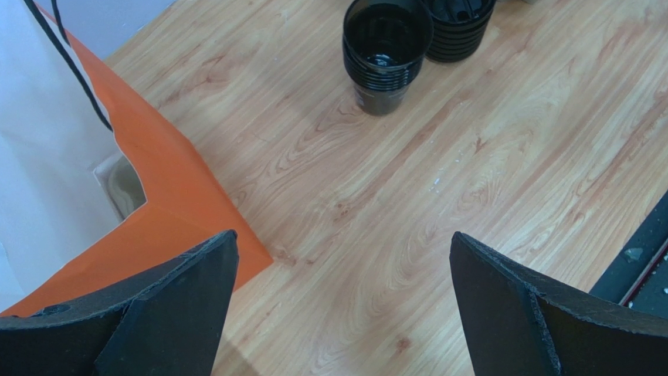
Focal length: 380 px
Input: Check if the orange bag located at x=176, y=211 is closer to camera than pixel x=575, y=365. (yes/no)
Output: No
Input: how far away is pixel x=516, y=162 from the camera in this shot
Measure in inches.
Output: 18.6 inches
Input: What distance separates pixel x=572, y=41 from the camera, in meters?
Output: 0.520 meters
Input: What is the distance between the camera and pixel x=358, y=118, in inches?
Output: 20.3 inches
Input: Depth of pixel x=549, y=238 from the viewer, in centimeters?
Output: 44.1 centimeters
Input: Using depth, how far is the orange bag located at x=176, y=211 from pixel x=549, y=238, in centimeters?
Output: 41.0 centimeters
